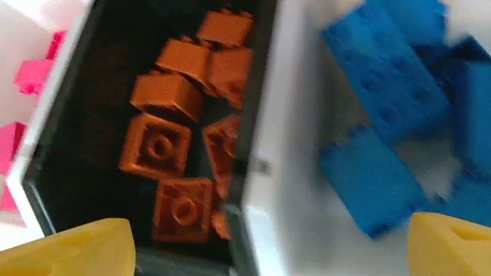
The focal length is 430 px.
Which way, left or right in the image, would the blue brick at (374, 185) be shoved if the pink brick at (9, 136) were pushed straight into it? Answer: right
If a tracker's offset is estimated x minus true x (rightward positive), and it put the estimate on the blue brick at (374, 185) when the truth was the pink brick at (9, 136), is the offset positive or negative? Answer: positive
If someone wrongly assumed the pink brick at (9, 136) and the blue brick at (374, 185) were equally far from the camera, would they underestimate or overestimate how big the blue brick at (374, 185) is compared with the pink brick at (9, 136)? Answer: overestimate
